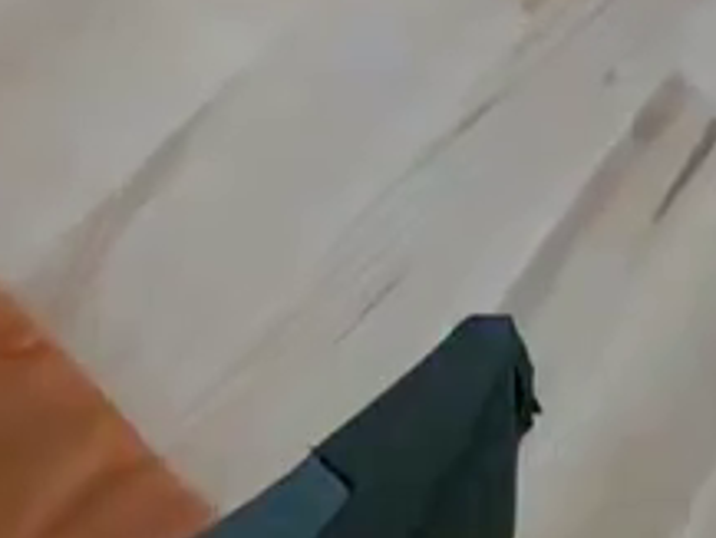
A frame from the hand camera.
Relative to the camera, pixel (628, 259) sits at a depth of 30cm.
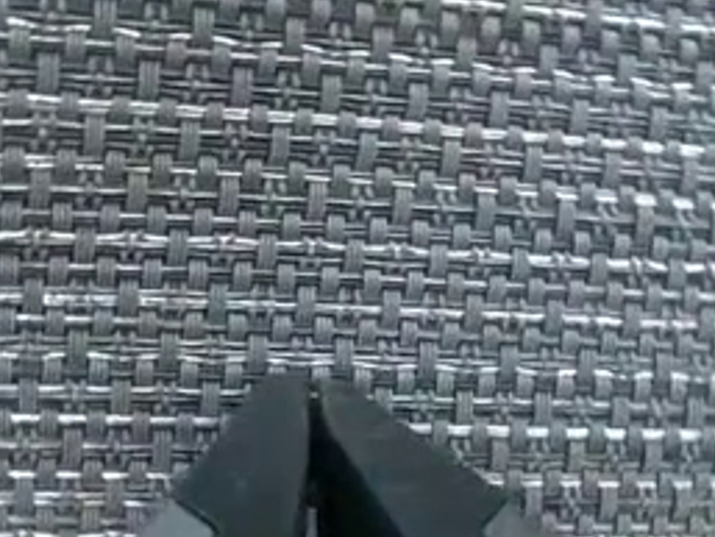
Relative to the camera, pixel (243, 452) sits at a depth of 8cm.
